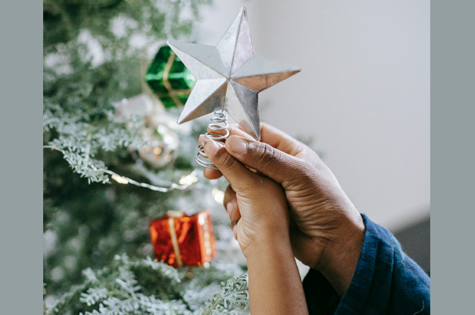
(1) I want to know how far pixel (164, 73) is from the silver star tree topper located at (230, 76). [inches] A rough figure will do. Digits only.
Solution: 7
(2) How far does the camera sit from the spiral wire coil located at (214, 136) (inches)? A rough figure will do. Digits only.
Solution: 14
(3) Pixel (257, 231) or pixel (64, 33): which one is nearer the camera?
Solution: pixel (257, 231)
(4) depth of pixel (164, 73)
[inches] A rough figure will do. Digits only.
Solution: 18
(5) How far away from the viewer does the silver star tree topper located at (230, 76) sit (inches)? A rough figure will do. Digits only.
Solution: 12
(6) Pixel (240, 52): less than 7 in from camera?
Solution: no
(7) What is the true 3D distance from the spiral wire coil located at (214, 136) to pixel (257, 231) (inches)? A rough figure will do. Digits only.
Solution: 4
(8) Judging from the image, how far is pixel (64, 33) from pixel (240, 52) (inches)? A rough figure will do. Digits only.
Solution: 13
